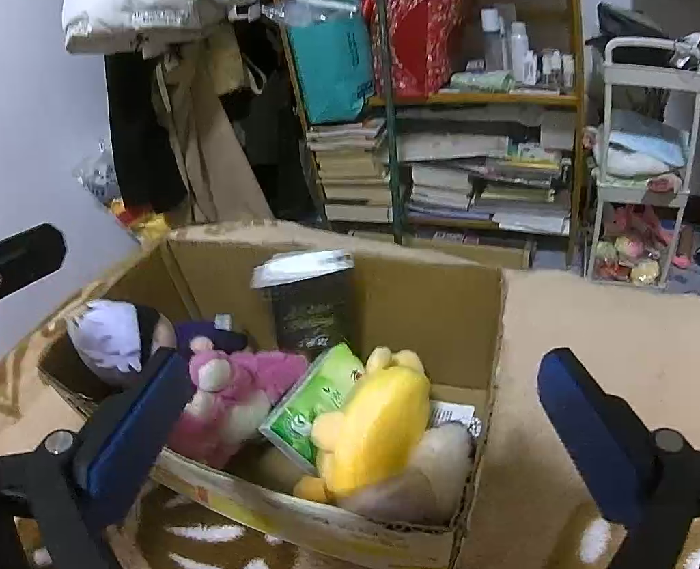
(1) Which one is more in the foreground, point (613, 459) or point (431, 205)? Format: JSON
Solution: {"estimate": "point (613, 459)"}
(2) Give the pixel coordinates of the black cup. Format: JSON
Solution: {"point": [312, 297]}
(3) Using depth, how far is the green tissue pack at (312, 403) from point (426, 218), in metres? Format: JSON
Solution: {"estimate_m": 0.869}
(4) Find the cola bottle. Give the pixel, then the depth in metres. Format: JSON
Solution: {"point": null, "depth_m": null}
